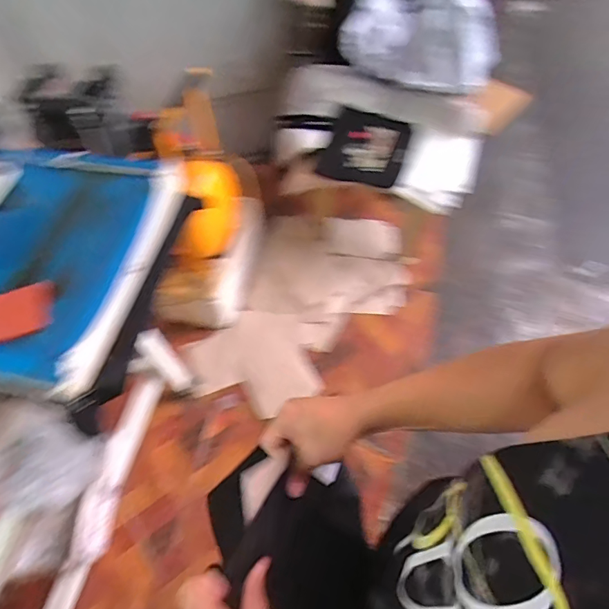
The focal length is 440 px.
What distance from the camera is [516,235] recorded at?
5.822ft

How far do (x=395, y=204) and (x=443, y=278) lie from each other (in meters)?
0.345

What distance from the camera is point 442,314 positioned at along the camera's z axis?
5.302ft

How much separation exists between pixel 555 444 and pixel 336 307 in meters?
1.373

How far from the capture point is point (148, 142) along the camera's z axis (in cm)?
117.6

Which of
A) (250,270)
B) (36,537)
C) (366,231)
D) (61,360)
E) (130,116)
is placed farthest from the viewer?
(366,231)

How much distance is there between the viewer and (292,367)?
1.429 meters

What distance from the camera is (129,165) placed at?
735 mm

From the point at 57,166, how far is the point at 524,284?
1555 mm

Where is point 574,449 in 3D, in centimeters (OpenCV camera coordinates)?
(14.3, 7.7, 23.3)

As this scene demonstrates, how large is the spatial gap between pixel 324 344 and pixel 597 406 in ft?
4.208

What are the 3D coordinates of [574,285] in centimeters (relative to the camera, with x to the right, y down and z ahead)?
(101.8, -7.0, 165.7)

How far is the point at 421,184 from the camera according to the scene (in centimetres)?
133.4

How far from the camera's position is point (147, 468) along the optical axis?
4.409 ft

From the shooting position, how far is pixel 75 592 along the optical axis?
102.7 cm

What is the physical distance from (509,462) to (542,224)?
190.3 cm

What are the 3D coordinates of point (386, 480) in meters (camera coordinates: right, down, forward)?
(0.254, 0.541, 1.358)

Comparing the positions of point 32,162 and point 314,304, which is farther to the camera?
point 314,304

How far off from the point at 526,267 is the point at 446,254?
1.025 feet

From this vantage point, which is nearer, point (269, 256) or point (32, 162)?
point (32, 162)

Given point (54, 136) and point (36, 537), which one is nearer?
point (36, 537)

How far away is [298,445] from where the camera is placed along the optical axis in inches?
18.92

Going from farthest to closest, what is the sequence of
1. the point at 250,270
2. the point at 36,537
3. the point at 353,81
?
the point at 250,270 > the point at 353,81 > the point at 36,537
